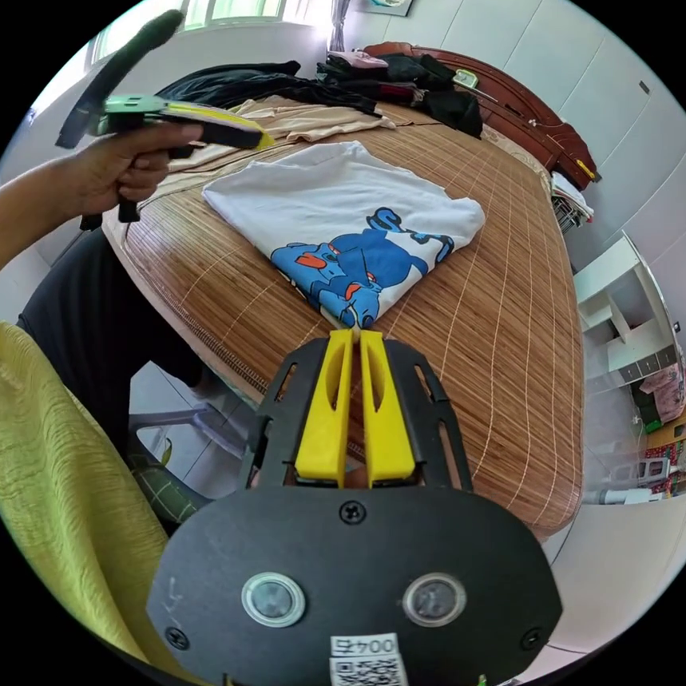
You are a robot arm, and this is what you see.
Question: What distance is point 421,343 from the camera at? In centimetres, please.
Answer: Roughly 31.9 centimetres.

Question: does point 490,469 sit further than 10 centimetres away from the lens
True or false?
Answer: True.

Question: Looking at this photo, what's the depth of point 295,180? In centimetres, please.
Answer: About 40.2 centimetres.

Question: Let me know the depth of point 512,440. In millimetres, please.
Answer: Looks like 262 millimetres.

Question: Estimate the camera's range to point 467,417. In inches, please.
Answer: Approximately 10.5 inches.

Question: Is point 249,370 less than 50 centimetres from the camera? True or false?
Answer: True.

